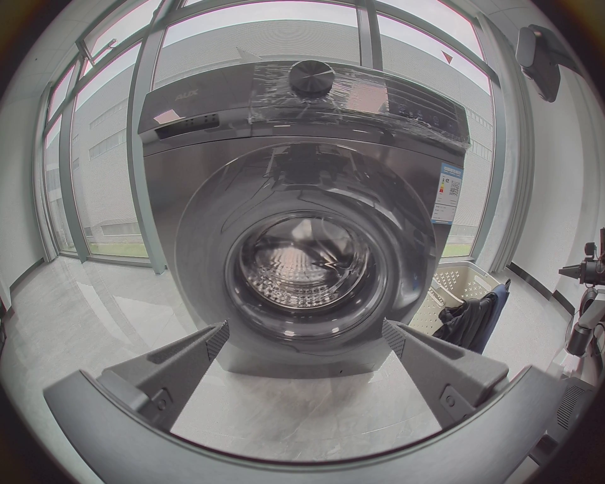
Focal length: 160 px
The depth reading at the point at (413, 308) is 28 cm.
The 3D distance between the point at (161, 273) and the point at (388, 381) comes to 154 cm.
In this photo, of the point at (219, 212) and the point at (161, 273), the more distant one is the point at (161, 273).
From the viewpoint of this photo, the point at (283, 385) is 47 cm away.
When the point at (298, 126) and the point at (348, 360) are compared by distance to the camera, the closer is the point at (298, 126).
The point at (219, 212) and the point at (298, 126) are 16 cm apart.
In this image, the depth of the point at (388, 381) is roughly 46 cm.
